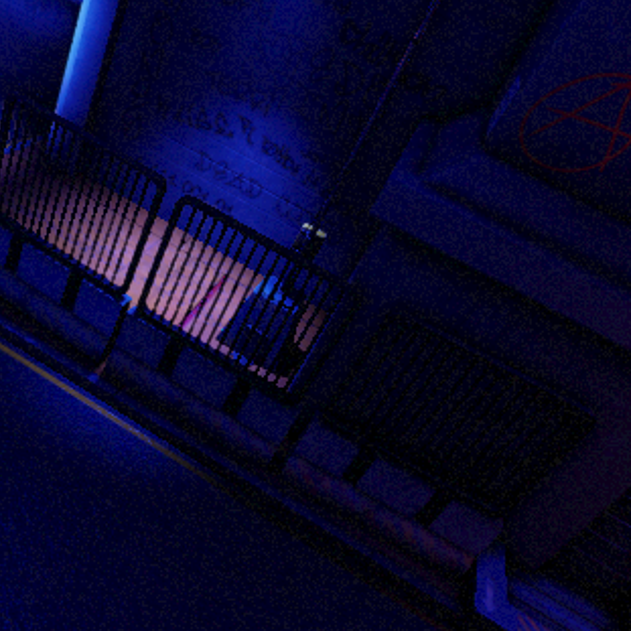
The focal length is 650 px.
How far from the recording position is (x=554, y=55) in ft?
22.6

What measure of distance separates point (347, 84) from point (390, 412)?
5356mm

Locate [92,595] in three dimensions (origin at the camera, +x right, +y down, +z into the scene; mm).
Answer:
(-2273, 2793, 6417)

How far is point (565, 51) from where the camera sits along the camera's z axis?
270 inches

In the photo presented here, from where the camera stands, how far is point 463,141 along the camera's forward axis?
26.7ft

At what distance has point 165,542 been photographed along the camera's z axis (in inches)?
286

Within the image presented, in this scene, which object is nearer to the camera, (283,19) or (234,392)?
(234,392)

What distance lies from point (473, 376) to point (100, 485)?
460cm

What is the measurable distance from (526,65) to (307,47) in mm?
3786

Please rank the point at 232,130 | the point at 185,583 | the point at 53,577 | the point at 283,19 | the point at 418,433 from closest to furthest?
the point at 53,577, the point at 185,583, the point at 418,433, the point at 283,19, the point at 232,130

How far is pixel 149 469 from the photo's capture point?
7.89 m

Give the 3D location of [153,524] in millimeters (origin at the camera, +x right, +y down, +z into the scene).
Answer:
(-1898, 2367, 7364)

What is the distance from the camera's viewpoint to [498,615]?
8.28m

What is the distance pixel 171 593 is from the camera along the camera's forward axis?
22.5 ft

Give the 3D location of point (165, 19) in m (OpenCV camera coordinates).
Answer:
(-2.58, -5.04, 10.43)

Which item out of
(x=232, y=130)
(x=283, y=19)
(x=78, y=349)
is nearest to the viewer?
(x=78, y=349)

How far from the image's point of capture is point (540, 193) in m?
7.43

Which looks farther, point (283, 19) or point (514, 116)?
point (283, 19)

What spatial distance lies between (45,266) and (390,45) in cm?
609

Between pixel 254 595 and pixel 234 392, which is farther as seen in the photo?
pixel 234 392

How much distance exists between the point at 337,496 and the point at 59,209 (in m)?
6.73

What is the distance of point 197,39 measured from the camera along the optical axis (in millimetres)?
10470

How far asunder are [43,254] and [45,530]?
351 centimetres
